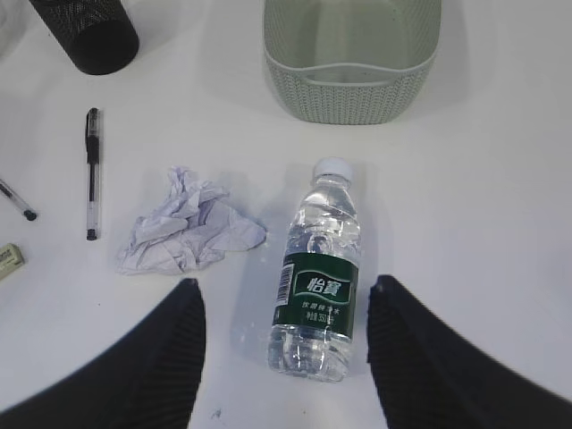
Could you estimate how far the basket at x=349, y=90 is from the fingertips of the gripper?

About 28.4 cm.

How deep is the paper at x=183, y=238 relative to the fingertips, in the gripper's pointing direction?

About 22.7 cm.

Is the paper leftward or rightward of the gripper?

Left.

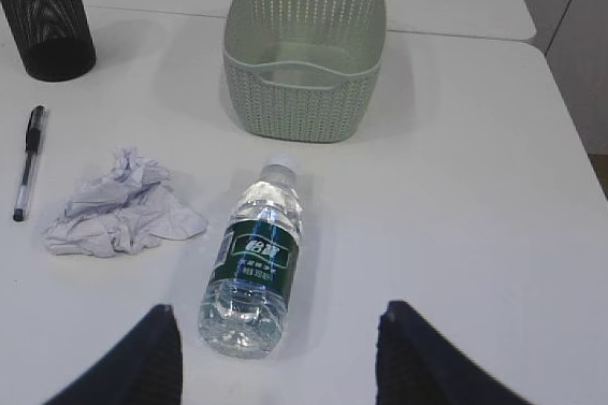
Could you estimate how far the waste paper at x=120, y=217 is from the fingertips of the gripper?

About 33.4 cm.

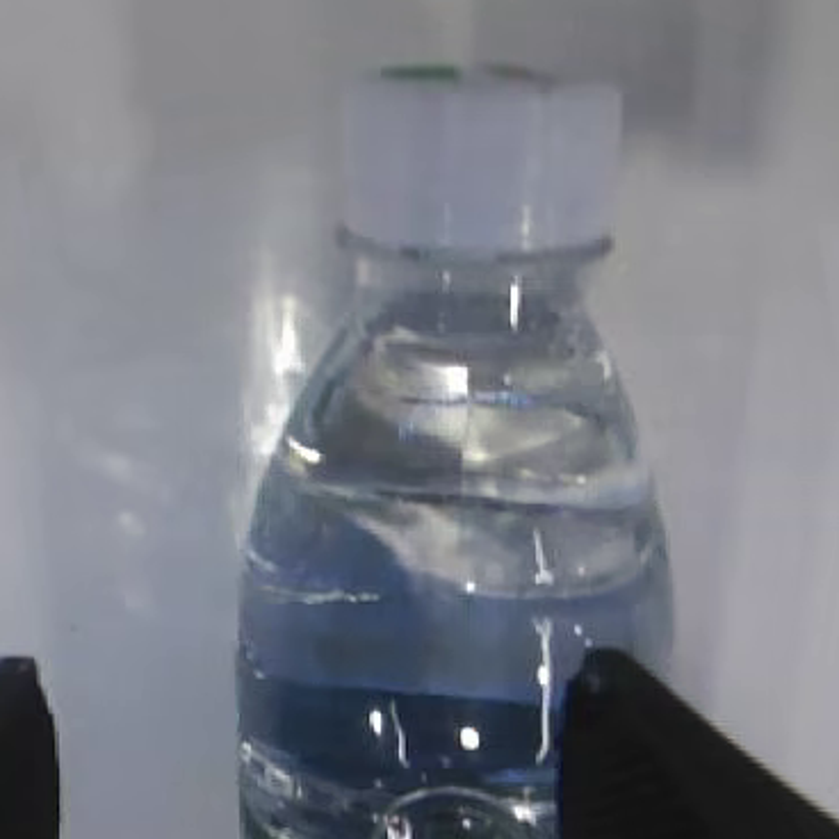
Could you estimate how far the bottle at x=457, y=609 is from the fingertips of the gripper?

About 3.0 cm.

